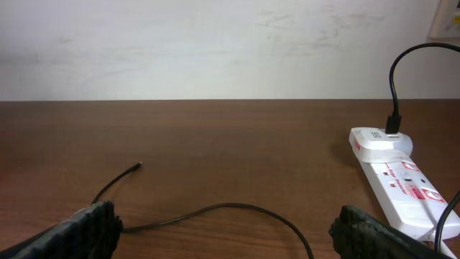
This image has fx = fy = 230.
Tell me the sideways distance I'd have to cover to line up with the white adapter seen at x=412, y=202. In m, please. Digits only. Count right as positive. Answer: 0.215
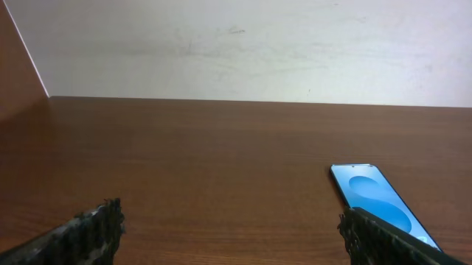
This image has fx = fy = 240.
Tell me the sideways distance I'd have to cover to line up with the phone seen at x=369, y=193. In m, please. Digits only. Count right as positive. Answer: 0.185
